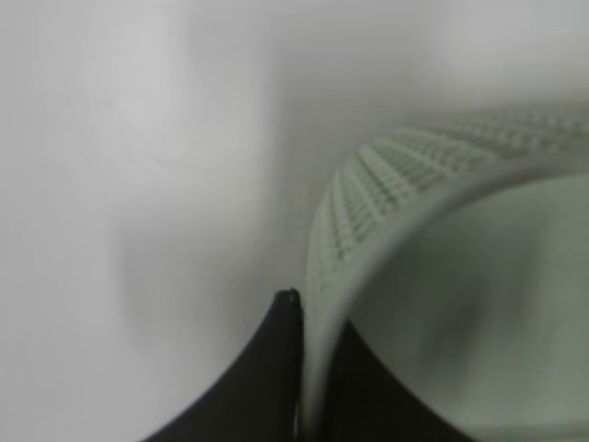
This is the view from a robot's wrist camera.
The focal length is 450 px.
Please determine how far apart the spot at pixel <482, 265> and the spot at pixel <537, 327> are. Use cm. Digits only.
3.2
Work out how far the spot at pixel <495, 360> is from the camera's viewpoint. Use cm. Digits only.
15.7
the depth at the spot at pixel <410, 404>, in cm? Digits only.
7.1
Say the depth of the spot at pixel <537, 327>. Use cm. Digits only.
15.4
